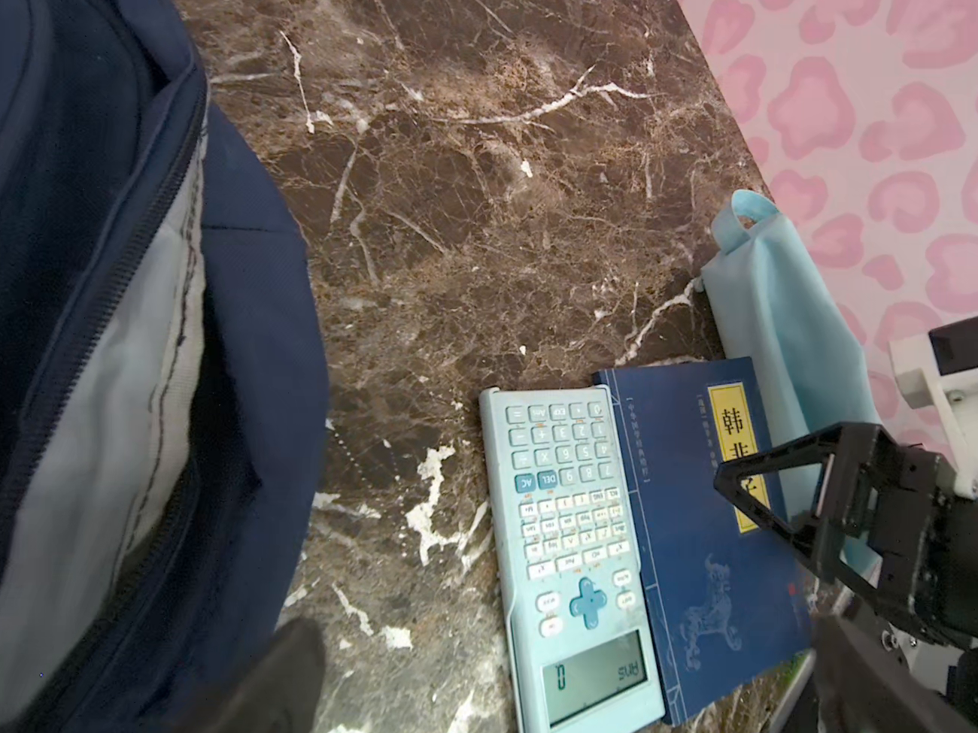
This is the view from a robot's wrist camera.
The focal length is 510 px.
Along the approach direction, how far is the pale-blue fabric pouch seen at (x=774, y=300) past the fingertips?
Roughly 26.2cm.
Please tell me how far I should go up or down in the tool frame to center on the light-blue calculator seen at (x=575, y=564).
Down 11.3cm.
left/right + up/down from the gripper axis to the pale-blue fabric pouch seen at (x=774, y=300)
Right 14.9cm / down 3.4cm.
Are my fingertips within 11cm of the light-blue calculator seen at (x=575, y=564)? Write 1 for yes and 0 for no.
0
